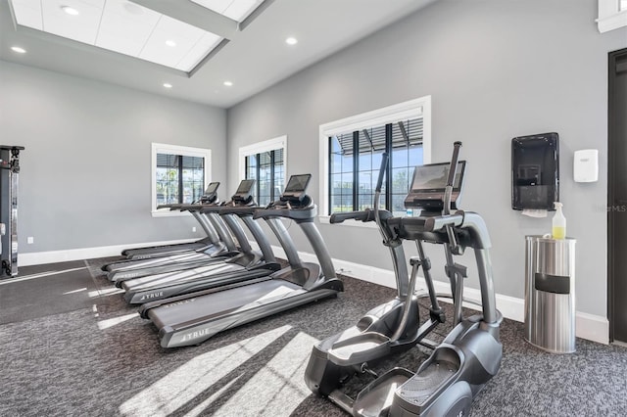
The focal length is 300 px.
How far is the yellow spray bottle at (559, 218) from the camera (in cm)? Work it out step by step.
Endpoints: (559, 202), (558, 239)
Physical size ~ 29.6 cm
Size in pixels = sqrt((559 - 558)**2 + (239 - 202)**2) = 37 px
Distance from the camera = focal length * physical size / size in pixels = 300 * 29.6 / 37 = 240.0 cm
